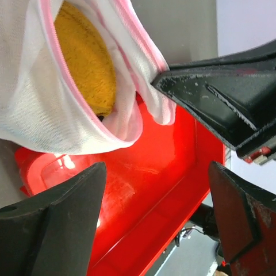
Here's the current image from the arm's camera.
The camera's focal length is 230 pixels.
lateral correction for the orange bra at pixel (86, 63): Left
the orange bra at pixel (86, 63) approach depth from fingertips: 9.3 centimeters
